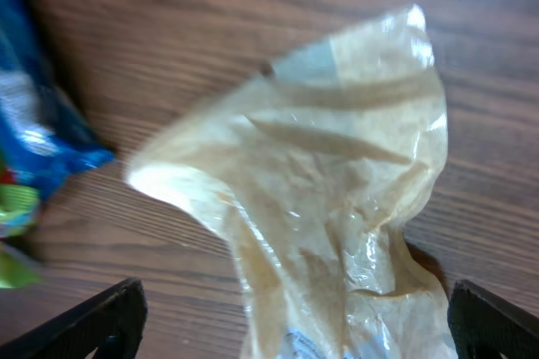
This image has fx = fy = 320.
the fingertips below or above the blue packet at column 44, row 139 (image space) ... below
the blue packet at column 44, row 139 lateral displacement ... left by 0.140 m
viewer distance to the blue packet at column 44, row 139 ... 0.178 m
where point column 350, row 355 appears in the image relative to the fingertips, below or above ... below
